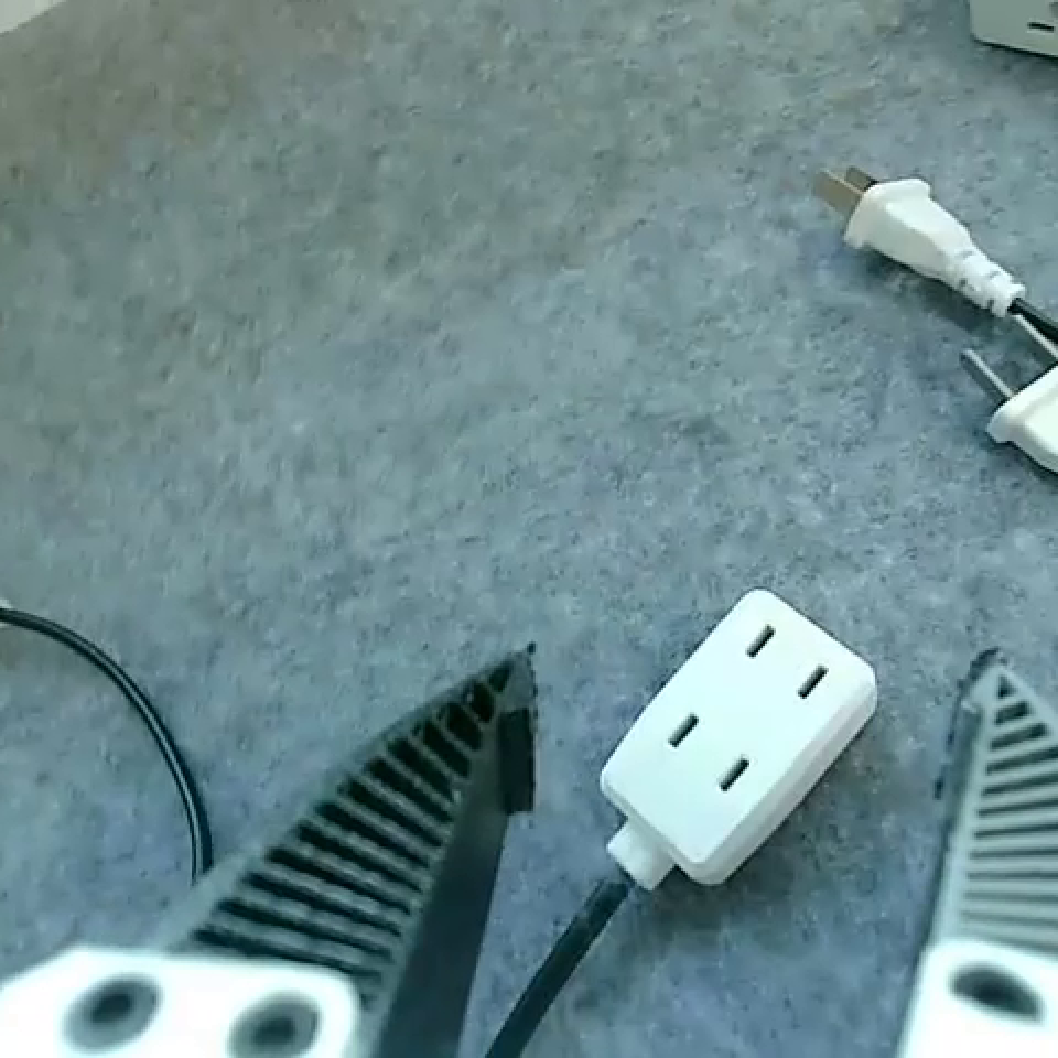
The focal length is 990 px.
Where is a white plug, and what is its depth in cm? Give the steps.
Location: (770, 699)
Endpoints: (623, 867), (827, 635)
Apparent size = √((827 − 623)² + (867 − 635)²) = 309 px
Real size ≈ 5.7 cm
Distance = focal length × real size / apparent size = 990 × 5.7 / 309 = 18.3 cm
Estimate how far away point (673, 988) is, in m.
0.19
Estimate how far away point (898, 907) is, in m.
0.18
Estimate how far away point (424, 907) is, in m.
0.09
